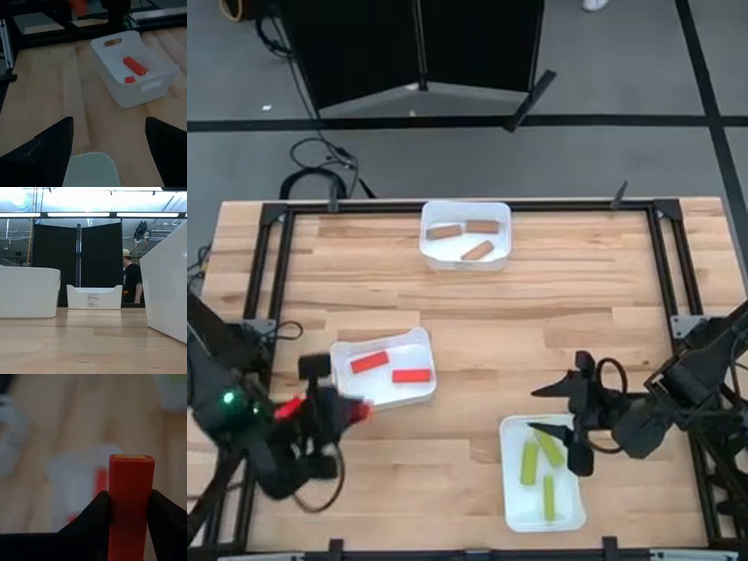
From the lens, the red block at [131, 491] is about nine centimetres away.
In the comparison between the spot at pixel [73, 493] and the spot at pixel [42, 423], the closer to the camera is the spot at pixel [73, 493].
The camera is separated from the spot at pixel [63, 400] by forty-eight centimetres.
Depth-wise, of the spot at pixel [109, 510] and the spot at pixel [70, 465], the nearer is the spot at pixel [109, 510].
